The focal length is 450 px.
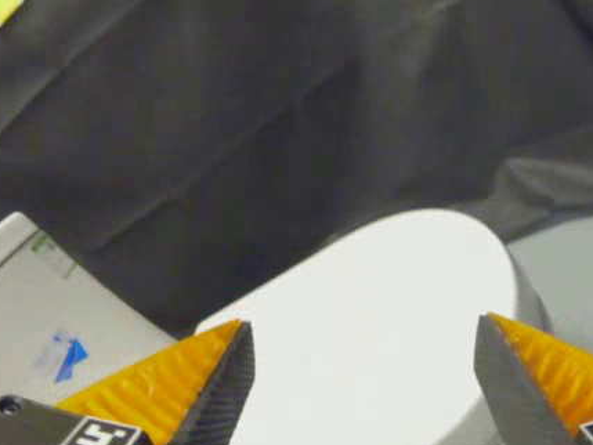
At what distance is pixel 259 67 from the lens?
36.65 inches

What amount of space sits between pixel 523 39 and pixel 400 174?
475 mm

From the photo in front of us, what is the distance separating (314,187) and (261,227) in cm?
18.7

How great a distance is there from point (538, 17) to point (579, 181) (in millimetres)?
474

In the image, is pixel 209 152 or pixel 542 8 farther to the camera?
pixel 209 152

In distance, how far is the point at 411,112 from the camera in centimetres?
98.0

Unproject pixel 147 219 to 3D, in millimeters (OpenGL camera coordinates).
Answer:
(-391, -1, -1121)

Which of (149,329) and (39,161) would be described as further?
(39,161)

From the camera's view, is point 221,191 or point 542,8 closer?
point 542,8

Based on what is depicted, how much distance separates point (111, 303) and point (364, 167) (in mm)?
697

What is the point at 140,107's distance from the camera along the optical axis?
95.5 cm

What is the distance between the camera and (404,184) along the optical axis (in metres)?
1.073

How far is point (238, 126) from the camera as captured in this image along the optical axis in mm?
1006

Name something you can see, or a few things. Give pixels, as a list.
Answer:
- white tank (3, 324)

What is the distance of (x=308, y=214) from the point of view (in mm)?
1133

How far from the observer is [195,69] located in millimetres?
921

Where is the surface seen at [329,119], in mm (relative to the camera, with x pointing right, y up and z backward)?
(74, 272, -1004)

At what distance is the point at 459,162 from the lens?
1031 millimetres
